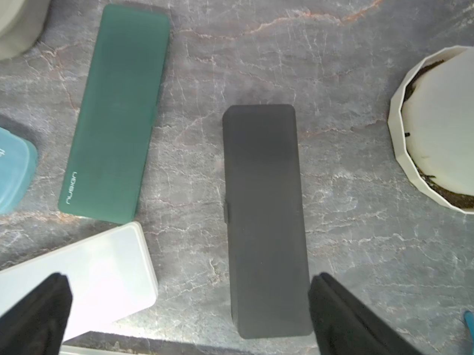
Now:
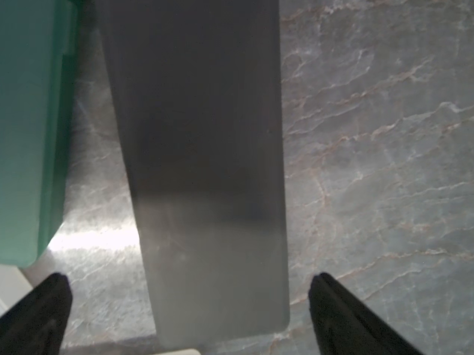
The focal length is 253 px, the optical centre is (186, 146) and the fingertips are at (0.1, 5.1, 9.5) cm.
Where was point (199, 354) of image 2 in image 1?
out of view
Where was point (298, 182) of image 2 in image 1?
[319, 259]
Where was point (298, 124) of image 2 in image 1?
[320, 226]
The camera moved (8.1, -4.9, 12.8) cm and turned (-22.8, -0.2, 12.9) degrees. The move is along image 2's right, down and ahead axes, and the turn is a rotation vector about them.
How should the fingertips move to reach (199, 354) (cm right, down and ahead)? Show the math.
In image 1: out of view, so can't triangulate
Depth ≈ 15.8 cm
Right of the camera ≈ 0.8 cm
Down from the camera ≈ 12.1 cm
Offset = (right, down, depth) − fingertips = (0.8, 12.1, 15.8) − (0.1, 5.1, 9.5) = (0.7, 7.0, 6.3) cm
Between the fingers? no
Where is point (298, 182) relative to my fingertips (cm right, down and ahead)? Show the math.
In image 1: (319, 259)
Lens distortion: small, but non-square pixels can throw off triangulation
Depth ≈ 13.8 cm
Right of the camera ≈ 6.1 cm
Down from the camera ≈ 1.8 cm
Offset = (right, down, depth) − fingertips = (6.1, 1.8, 13.8) − (0.1, 5.1, 9.5) = (6.0, -3.3, 4.3) cm
Between the fingers? no
